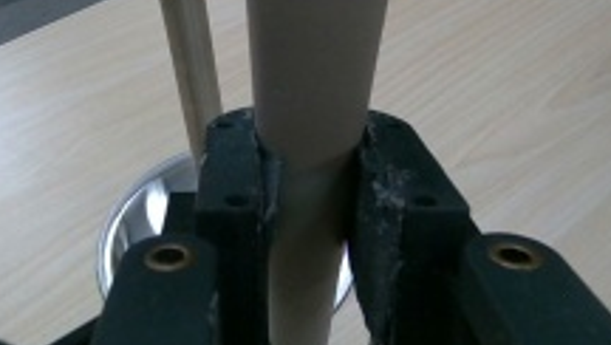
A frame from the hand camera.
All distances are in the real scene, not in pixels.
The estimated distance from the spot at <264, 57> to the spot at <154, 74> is 397 millimetres.
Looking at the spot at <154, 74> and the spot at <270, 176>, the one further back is the spot at <154, 74>.
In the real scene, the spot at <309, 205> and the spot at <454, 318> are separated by 29 millimetres, point to point.
